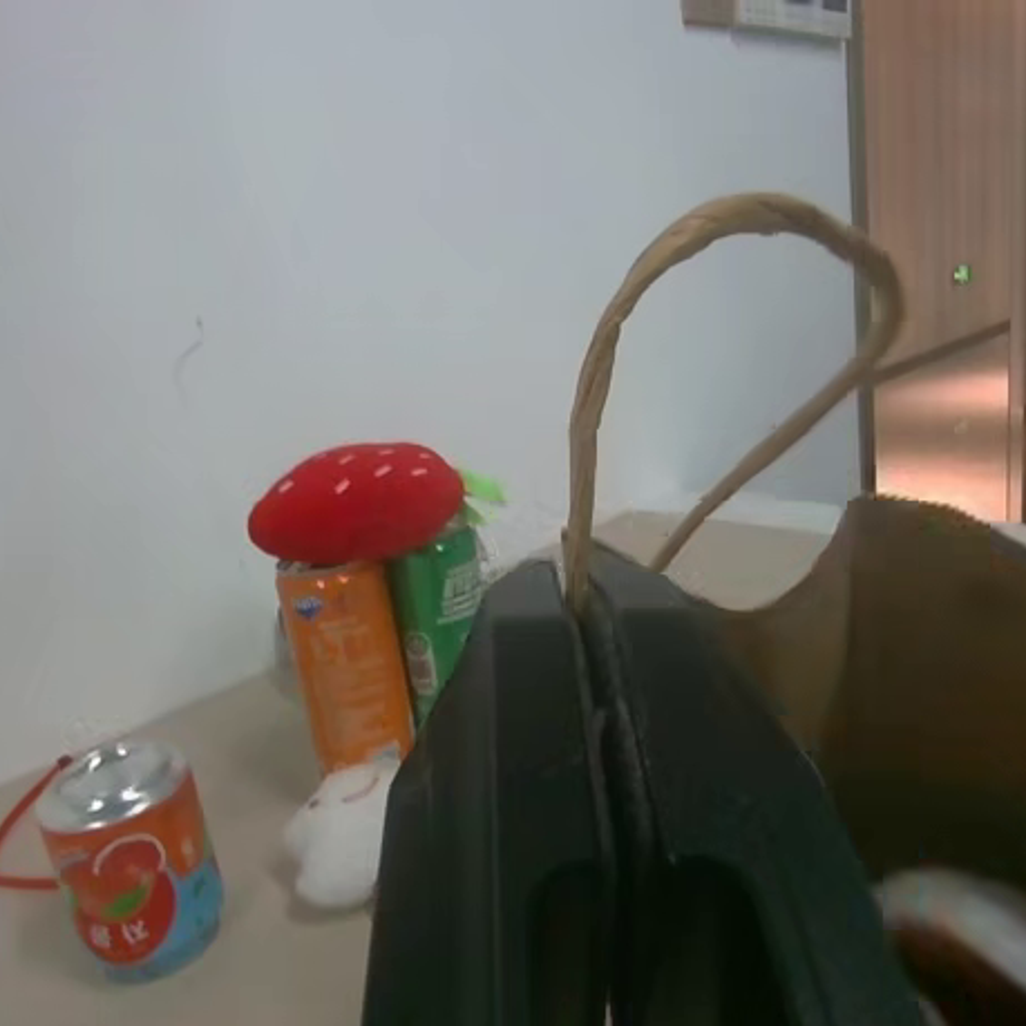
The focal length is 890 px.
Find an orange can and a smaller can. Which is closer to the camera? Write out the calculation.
Orange can: at (349, 660), depth ≈ 47.1 cm
Smaller can: at (130, 861), depth ≈ 38.0 cm
Depths: 38.0 < 47.1
Answer: smaller can
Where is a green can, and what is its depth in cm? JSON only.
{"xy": [434, 615], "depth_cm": 49.5}
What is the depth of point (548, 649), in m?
0.073
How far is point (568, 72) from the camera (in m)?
0.848
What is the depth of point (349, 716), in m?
0.475
